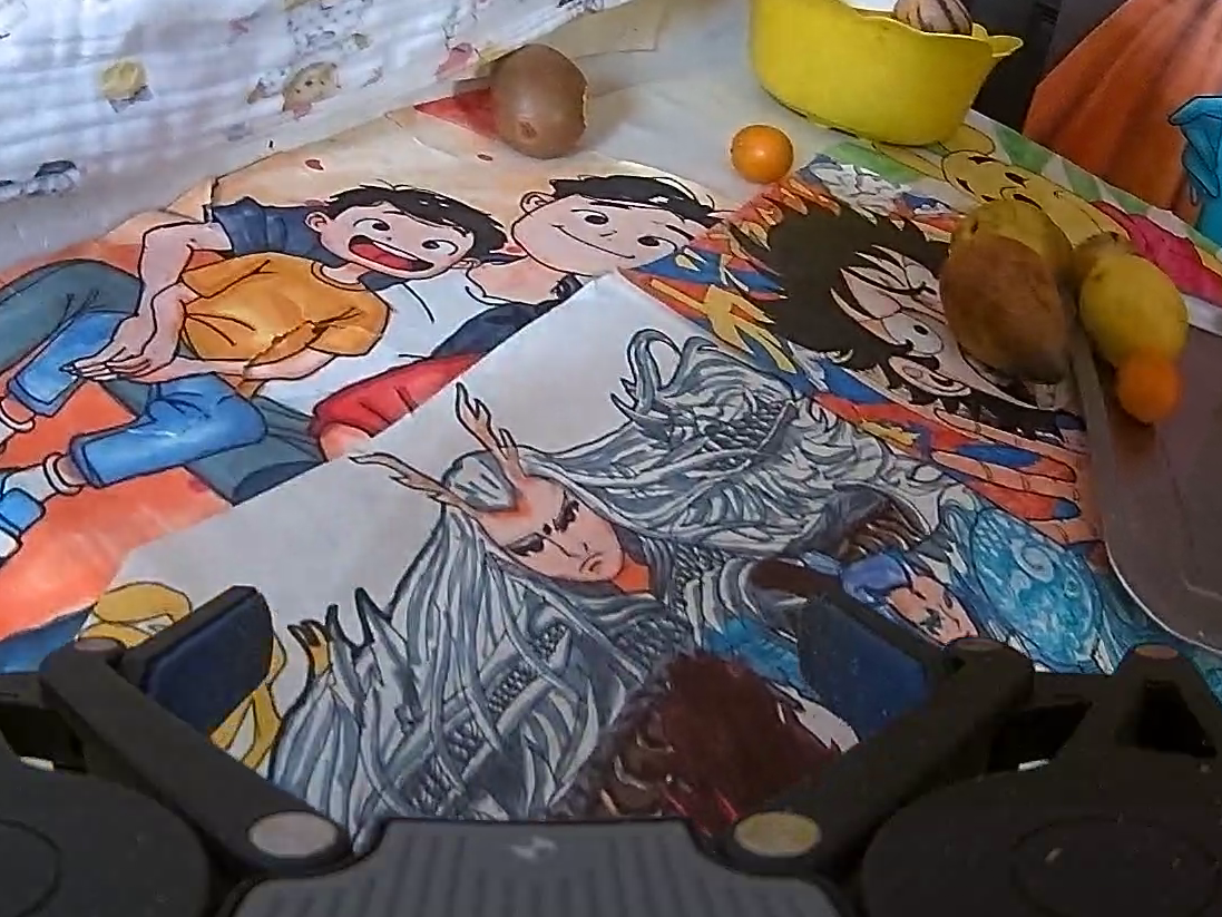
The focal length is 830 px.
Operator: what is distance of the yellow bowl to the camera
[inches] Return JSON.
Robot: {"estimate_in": 19.0}
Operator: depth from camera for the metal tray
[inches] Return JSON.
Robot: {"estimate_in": 10.1}
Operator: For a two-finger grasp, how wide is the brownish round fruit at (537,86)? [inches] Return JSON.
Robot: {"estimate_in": 1.8}
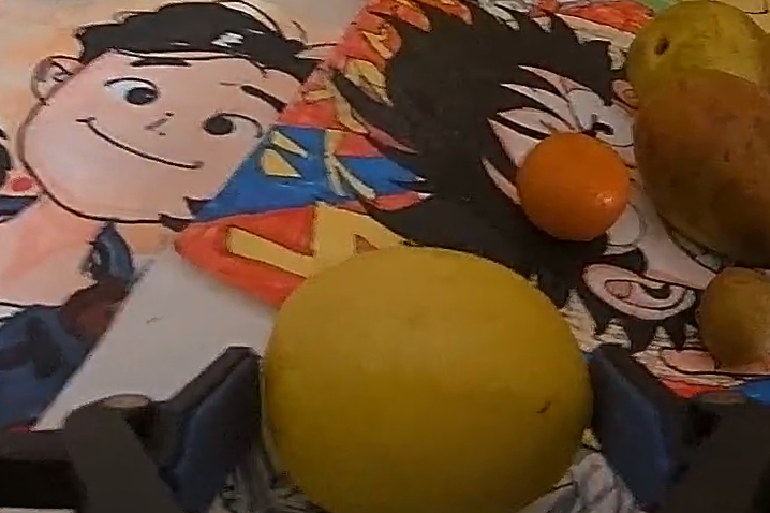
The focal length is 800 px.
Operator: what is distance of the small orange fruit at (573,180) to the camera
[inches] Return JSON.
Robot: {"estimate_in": 8.8}
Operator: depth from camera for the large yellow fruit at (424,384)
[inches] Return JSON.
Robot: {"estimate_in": 4.6}
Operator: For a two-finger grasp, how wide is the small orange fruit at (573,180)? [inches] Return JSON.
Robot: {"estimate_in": 1.3}
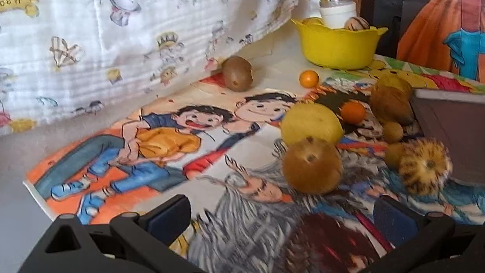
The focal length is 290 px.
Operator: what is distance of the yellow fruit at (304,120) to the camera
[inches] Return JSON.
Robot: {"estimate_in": 10.8}
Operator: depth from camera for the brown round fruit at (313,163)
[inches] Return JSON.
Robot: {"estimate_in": 8.8}
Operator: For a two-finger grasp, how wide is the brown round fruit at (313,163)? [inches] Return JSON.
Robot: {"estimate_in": 1.9}
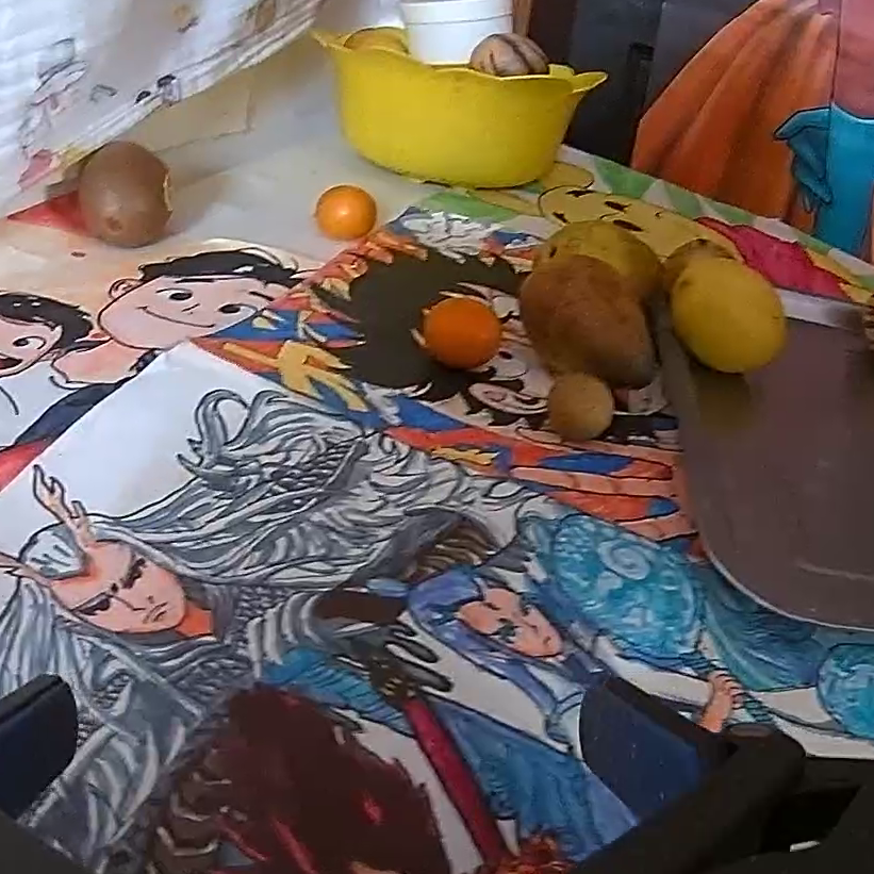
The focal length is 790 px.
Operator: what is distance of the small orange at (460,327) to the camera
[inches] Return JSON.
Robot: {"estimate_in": 12.6}
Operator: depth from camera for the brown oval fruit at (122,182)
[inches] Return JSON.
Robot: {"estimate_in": 15.0}
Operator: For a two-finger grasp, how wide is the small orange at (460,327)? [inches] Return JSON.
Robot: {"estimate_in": 1.3}
